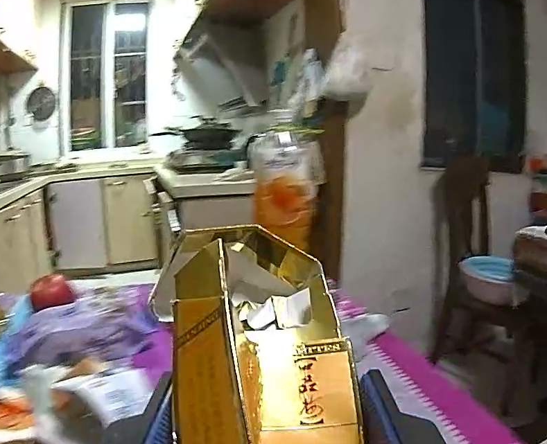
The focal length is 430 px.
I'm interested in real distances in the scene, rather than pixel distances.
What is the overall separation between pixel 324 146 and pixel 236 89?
3.497ft

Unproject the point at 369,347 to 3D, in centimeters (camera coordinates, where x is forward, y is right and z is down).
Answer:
(53.8, 12.8, 16.5)

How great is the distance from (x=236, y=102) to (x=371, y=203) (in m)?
1.313

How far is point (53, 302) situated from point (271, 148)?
392mm

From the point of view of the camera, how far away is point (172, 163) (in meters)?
2.354

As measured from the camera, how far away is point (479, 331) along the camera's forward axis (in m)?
1.893

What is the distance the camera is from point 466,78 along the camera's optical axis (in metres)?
1.803

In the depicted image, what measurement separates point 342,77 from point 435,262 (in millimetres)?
923

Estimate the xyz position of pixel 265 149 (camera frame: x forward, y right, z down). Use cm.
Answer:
(62.0, -1.2, -10.7)

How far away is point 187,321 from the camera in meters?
0.113

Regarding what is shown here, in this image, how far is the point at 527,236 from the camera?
1134mm

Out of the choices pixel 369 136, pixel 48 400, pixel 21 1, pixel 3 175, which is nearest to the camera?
pixel 48 400

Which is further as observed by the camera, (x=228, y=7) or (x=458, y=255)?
(x=228, y=7)

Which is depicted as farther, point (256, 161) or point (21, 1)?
point (21, 1)

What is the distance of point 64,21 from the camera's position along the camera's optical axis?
9.984ft

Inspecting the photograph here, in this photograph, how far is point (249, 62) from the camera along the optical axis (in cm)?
231.8

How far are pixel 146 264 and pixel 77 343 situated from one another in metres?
2.795

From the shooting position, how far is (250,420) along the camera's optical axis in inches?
3.54

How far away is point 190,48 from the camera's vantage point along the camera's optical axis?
2.614m

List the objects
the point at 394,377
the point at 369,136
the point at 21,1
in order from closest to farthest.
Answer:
the point at 394,377 → the point at 369,136 → the point at 21,1

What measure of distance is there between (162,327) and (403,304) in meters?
1.432

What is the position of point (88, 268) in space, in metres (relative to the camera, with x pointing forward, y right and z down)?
(3.014, -1.410, 0.322)
